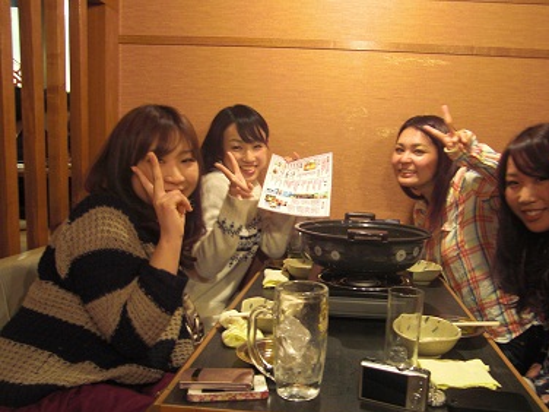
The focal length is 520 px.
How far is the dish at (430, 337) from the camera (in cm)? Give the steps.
Edge pixels: (393, 329), (461, 334)
True size parallel to the image plane ≈ 13.2 cm
Size in the image = √((461 - 393)² + (334 - 329)²) = 68 px
Depth = focal length · true size / size in the image = 520 · 13.2 / 68 = 100.9 cm
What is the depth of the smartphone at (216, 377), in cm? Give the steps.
Edge pixels: (179, 379), (253, 379)
True size parallel to the image plane ≈ 11.3 cm
Size in the image = 253 - 179 = 74 px
Depth = focal length · true size / size in the image = 520 · 11.3 / 74 = 79.4 cm
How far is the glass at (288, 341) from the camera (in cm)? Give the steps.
Edge pixels: (294, 280), (285, 400)
True size parallel to the image plane ≈ 18.5 cm
Size in the image = √((294 - 285)² + (400 - 280)²) = 120 px
Depth = focal length · true size / size in the image = 520 · 18.5 / 120 = 80.2 cm
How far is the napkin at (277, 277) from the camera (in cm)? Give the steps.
Edge pixels: (263, 278), (289, 278)
True size parallel to the image plane ≈ 7.5 cm
Size in the image = 289 - 263 = 26 px
Depth = focal length · true size / size in the image = 520 · 7.5 / 26 = 150.0 cm
